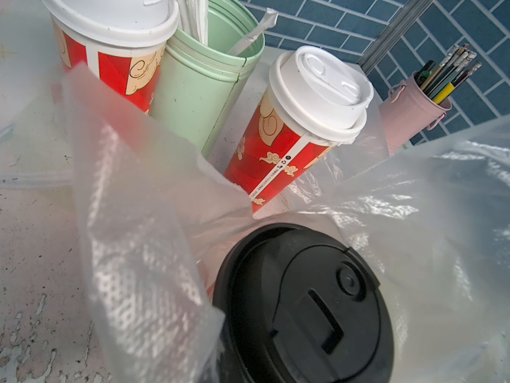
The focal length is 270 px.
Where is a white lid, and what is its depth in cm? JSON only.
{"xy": [324, 93], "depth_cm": 20.3}
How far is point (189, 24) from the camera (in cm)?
22.6
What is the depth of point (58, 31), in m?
0.18
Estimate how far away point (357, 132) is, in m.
0.22
